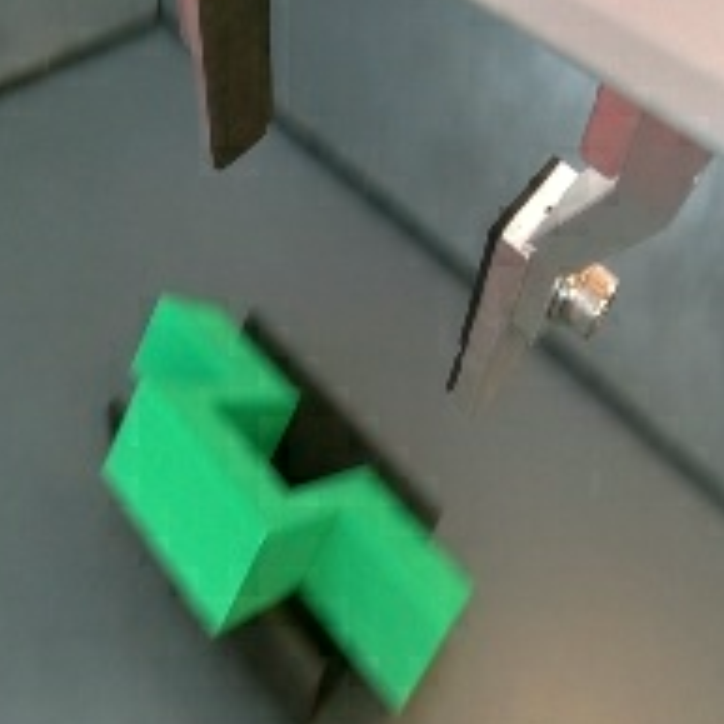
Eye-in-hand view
[request] In this picture, how far from the camera is the point at pixel [313, 662]?
[reply] About 0.20 m
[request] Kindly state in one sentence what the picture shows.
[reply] The picture shows a close view of two gripper fingers above a green, block-like object and a dark piece on a grey surface.
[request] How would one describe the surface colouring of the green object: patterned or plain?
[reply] Its surface is a plain, solid green without any evident pattern.
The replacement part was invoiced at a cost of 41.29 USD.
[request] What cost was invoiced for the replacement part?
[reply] 41.29 USD
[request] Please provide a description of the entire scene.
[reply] A bright green, angular object made of block-like sections rests together with a dark piece on a grey surface. Above it, two gripper fingers extend into view from the top of the picture, one of them with a metallic fastener beside it. Grey-blue panels with dark lines along their lower edges stand in the background.
